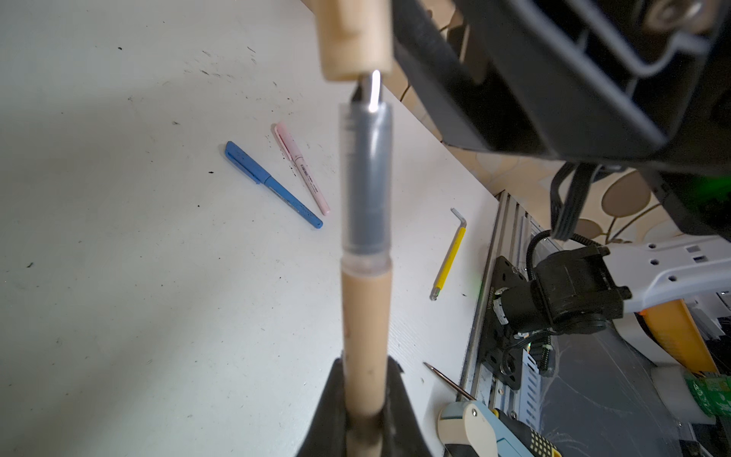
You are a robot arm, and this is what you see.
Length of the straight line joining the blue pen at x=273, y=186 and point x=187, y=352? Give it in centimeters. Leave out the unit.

17.0

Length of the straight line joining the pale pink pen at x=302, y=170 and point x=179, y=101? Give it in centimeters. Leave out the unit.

15.5

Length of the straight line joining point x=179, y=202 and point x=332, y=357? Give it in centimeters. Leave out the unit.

20.6

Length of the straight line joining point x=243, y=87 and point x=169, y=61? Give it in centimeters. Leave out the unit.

8.3

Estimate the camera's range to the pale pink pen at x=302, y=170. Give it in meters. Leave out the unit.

0.331

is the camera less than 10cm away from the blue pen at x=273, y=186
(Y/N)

N

